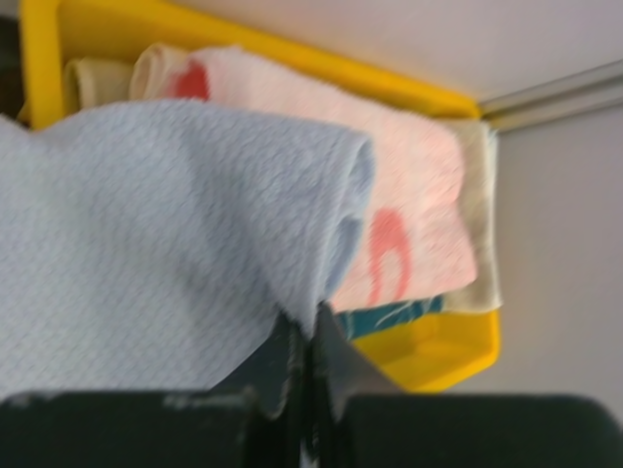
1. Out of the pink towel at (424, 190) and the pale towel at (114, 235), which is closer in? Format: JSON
{"value": "pale towel"}
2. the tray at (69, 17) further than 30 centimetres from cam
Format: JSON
{"value": false}
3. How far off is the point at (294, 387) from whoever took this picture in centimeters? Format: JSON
{"value_cm": 7.8}
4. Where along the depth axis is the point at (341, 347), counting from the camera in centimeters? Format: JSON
{"value_cm": 9.9}
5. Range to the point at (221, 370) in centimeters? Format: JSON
{"value_cm": 15.0}
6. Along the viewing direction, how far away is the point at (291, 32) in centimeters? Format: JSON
{"value_cm": 26.2}
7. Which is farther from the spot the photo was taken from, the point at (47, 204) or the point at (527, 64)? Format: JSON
{"value": "point at (527, 64)"}
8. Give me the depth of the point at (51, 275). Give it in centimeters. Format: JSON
{"value_cm": 15.4}
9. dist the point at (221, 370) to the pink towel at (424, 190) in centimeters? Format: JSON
{"value_cm": 21.8}
